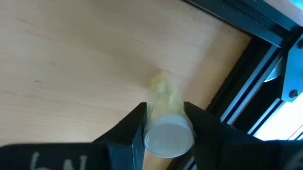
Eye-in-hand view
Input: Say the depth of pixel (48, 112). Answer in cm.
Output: 12.6
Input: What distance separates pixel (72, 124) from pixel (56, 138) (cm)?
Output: 2.1
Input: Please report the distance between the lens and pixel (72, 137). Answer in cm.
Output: 14.5
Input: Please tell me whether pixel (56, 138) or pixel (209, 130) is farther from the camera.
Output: pixel (56, 138)
